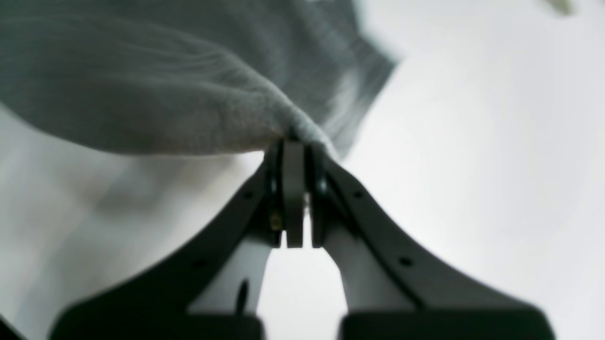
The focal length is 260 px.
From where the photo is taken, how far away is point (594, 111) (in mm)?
297

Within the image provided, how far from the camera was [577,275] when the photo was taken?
263mm

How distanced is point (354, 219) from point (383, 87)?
0.26m

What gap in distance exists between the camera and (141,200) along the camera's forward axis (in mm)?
273

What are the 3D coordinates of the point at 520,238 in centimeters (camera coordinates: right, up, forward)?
(22.9, -7.1, 27.0)

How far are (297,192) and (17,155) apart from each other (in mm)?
372

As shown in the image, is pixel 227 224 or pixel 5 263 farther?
pixel 5 263

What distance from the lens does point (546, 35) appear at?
31.6cm

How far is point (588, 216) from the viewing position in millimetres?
274

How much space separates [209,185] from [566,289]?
0.39 m

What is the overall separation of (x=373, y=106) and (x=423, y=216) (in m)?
0.13

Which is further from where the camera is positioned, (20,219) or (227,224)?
(20,219)

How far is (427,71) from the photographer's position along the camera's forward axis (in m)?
0.30

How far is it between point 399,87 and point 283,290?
0.843ft

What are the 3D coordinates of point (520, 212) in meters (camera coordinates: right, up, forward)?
(0.233, -0.045, 0.275)

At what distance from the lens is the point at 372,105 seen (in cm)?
28.8

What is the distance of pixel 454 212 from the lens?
0.28 meters

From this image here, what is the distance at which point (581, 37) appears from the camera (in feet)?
1.04

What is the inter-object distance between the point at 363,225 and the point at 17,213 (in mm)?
381

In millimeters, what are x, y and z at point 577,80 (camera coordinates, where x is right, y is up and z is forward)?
(330, 108, 304)

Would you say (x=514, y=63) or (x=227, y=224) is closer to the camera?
(x=227, y=224)
